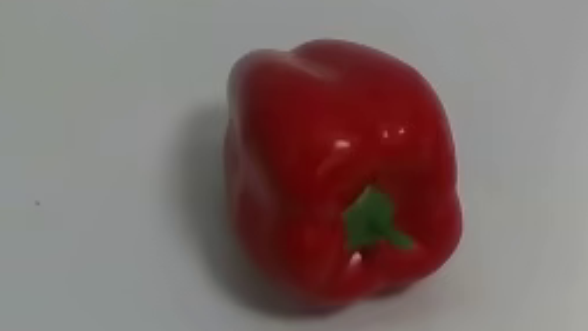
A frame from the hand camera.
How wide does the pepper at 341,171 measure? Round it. 7 centimetres wide.
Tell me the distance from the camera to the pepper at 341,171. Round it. 42 centimetres or so.
